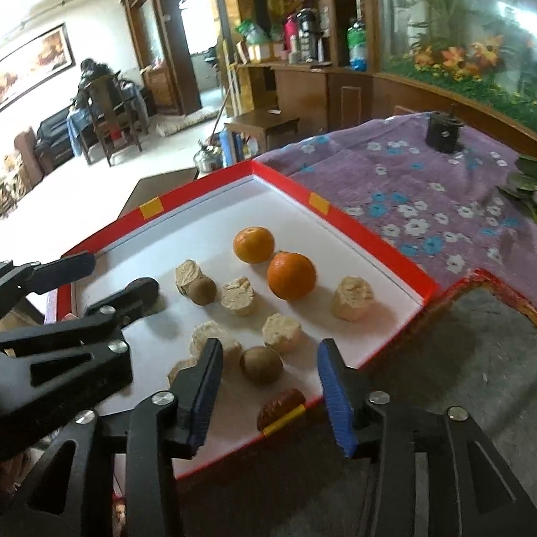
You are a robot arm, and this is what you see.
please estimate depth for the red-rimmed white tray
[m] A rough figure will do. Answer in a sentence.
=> The range from the camera to the red-rimmed white tray is 0.20 metres.
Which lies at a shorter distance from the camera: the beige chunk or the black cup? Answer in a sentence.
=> Comparing the beige chunk and the black cup, the smaller distance from the camera belongs to the beige chunk.
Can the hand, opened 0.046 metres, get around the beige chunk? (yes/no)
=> yes
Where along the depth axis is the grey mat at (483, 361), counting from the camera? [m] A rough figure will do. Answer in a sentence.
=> From where the picture was taken, the grey mat is about 0.15 metres away.
